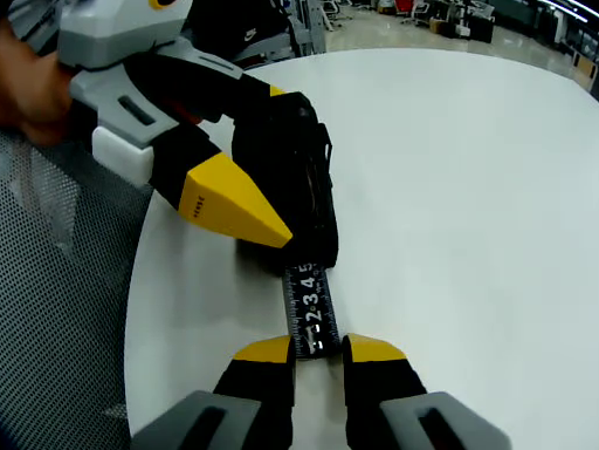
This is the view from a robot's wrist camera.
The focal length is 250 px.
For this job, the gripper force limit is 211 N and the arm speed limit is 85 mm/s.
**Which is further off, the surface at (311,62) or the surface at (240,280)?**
The surface at (311,62), it's more distant.

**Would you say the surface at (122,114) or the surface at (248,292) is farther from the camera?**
The surface at (248,292) lies farther out.

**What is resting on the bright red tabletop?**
The tabletop is white; a black tape measure is on it.

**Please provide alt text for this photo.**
Yellow-tipped grippers handle a black tape measure on a white table in an office-like room.

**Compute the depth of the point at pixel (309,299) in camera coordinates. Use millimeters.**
Roughly 128 mm from the viewpoint.

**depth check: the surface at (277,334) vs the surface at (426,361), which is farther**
The surface at (277,334) is deeper.

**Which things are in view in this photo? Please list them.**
A white table, grippers with yellow tips, a black tape measure with its strip pulled out, part of a hand, mesh fabric and office chairs in the background are in view.

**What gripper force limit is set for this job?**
The gripper force limit is set at 211 N.

